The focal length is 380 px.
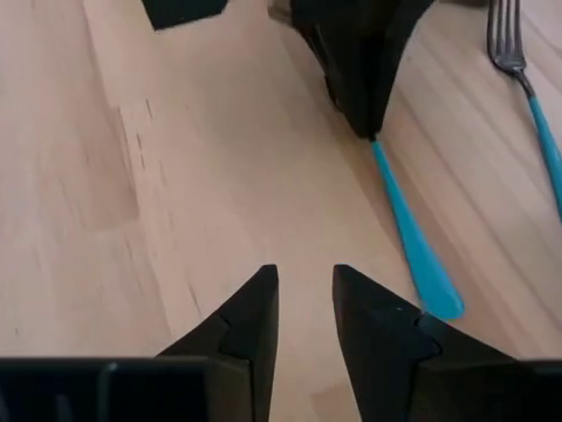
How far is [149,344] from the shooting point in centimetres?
16.0

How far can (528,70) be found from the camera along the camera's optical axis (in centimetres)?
23.8

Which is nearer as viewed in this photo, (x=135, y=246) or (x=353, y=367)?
(x=353, y=367)

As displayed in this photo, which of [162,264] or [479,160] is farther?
[479,160]

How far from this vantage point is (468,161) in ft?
0.680

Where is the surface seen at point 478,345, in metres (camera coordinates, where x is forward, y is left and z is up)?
(0.064, -0.033, -0.023)

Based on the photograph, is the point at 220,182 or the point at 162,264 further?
the point at 220,182

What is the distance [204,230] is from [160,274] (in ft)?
0.095

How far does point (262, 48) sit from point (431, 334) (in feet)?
0.710

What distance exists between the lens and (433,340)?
0.212ft

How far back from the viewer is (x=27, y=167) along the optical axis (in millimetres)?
196

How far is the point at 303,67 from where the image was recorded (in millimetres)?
234

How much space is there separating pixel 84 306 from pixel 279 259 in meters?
0.090

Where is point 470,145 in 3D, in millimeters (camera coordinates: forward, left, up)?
(212, -105, 36)

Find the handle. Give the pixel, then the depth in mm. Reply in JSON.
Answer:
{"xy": [404, 229], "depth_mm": 187}

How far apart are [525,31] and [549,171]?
0.368 feet

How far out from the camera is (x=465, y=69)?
0.237 m

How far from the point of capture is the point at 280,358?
16.0cm
